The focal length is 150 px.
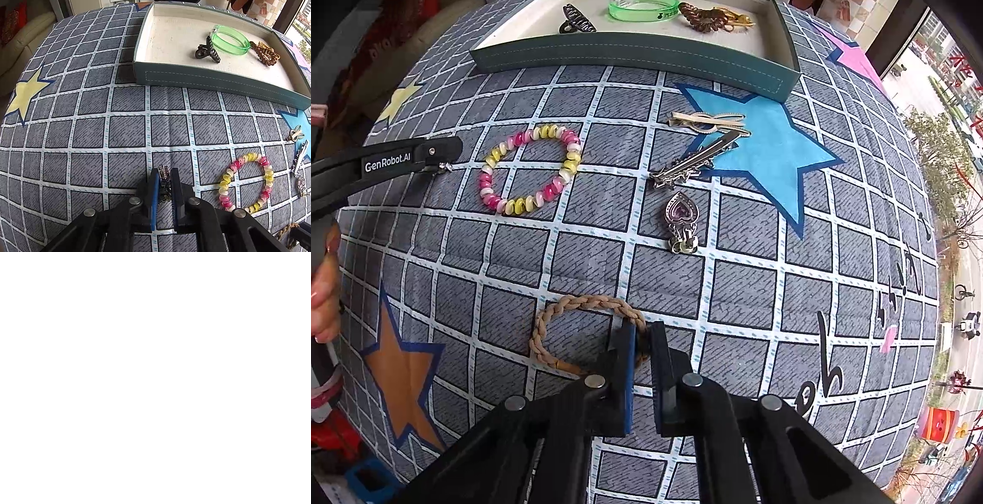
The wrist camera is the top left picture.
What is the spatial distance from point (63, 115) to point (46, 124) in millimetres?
28

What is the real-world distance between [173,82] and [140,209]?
0.132m

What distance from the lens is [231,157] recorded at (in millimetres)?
133

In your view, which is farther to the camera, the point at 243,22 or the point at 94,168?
the point at 243,22

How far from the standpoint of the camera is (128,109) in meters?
0.156

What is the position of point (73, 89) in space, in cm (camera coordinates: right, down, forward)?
(-10.9, -5.0, 17.1)

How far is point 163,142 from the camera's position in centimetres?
14.0

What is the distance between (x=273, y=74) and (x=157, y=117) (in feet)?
0.726

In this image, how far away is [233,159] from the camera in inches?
5.19

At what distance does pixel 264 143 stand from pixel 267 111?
50 mm

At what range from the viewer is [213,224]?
0.167 ft

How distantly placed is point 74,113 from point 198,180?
154mm

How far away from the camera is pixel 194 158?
0.436 ft

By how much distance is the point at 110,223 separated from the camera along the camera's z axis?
5.4cm

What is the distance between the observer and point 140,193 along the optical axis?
0.273 feet

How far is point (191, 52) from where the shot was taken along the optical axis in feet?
0.625

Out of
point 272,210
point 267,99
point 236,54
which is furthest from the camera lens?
point 236,54

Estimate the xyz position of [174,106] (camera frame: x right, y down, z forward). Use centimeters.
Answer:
(2.0, -2.2, 15.6)

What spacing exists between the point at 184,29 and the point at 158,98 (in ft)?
0.538

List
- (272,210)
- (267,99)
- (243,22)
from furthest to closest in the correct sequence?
1. (243,22)
2. (267,99)
3. (272,210)

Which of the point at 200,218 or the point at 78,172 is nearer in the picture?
the point at 200,218

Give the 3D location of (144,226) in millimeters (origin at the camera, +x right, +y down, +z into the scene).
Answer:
(-6, 48, 59)

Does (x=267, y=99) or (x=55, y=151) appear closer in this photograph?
(x=55, y=151)
